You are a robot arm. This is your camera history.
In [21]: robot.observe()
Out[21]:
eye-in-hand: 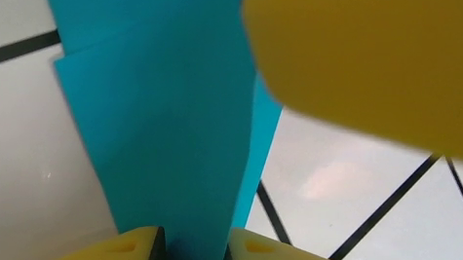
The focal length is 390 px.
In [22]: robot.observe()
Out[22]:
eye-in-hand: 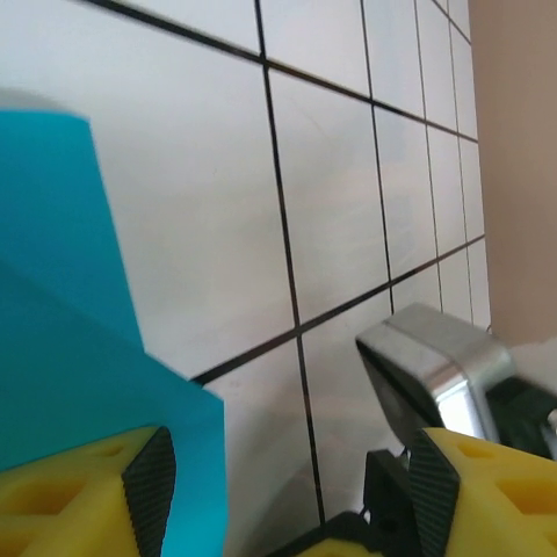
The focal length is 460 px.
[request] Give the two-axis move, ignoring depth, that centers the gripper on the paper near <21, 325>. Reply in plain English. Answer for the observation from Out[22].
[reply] 5.2 cm to the left and 2.6 cm up in the gripper's own frame.
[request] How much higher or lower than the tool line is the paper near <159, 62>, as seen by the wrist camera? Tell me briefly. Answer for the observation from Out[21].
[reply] Looks like 3.4 cm up.
